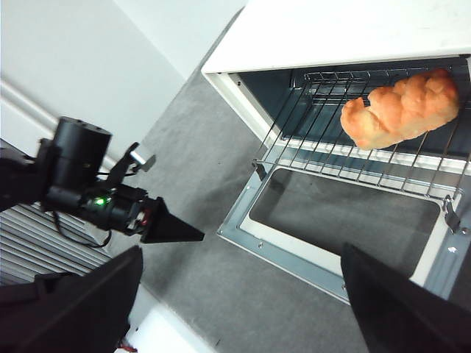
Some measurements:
Planning a pinch grasp on the bread: how wide is it? Measure in centimetres. Round it. Answer in JSON.
Answer:
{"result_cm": 5}
How far is the bread from where the picture was taken? Measure in centimetres. Round it. Answer in JSON.
Answer:
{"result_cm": 31}
For the log: distance between the bread at (401, 108) and the counter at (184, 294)? Measure in centimetres. Round it. Answer in JSON.
Answer:
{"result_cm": 39}
